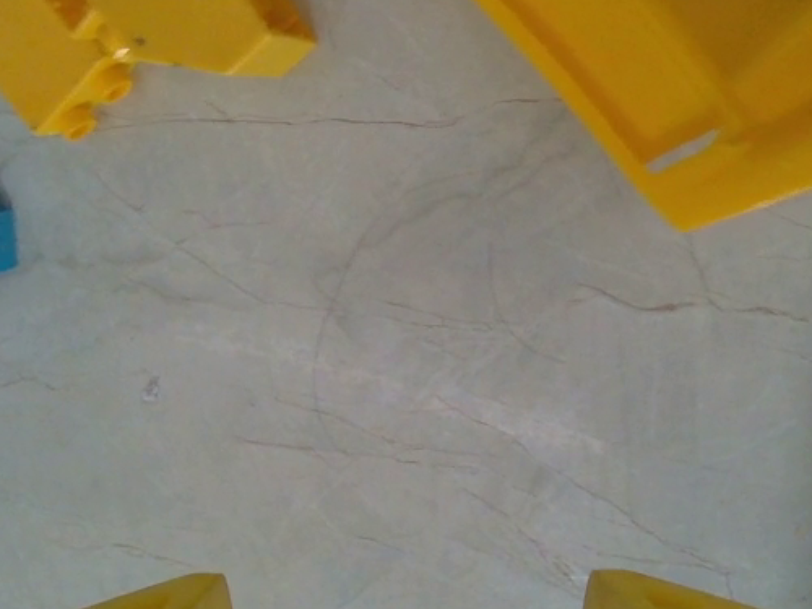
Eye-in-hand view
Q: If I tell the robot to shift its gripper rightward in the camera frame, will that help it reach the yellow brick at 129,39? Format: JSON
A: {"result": "no"}
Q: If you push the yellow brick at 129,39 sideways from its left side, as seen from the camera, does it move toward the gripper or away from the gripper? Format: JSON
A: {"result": "toward the gripper"}
